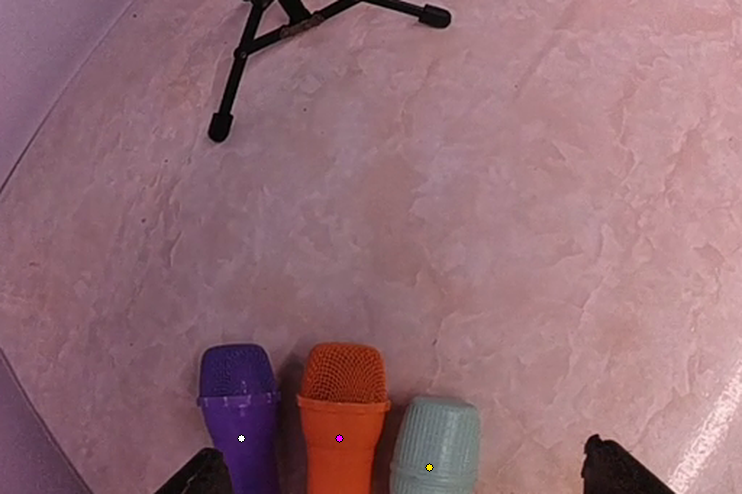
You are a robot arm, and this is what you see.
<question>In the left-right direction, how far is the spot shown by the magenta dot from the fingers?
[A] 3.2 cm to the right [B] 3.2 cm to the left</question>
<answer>B</answer>
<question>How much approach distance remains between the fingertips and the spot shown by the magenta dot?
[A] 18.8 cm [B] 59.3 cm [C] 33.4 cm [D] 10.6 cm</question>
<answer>D</answer>
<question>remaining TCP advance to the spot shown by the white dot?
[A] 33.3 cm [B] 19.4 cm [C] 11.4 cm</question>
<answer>C</answer>
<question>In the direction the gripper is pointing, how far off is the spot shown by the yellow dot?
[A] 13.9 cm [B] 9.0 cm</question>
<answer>B</answer>
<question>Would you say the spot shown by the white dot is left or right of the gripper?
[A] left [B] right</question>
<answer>A</answer>
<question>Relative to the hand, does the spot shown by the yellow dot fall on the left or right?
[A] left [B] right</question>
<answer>B</answer>
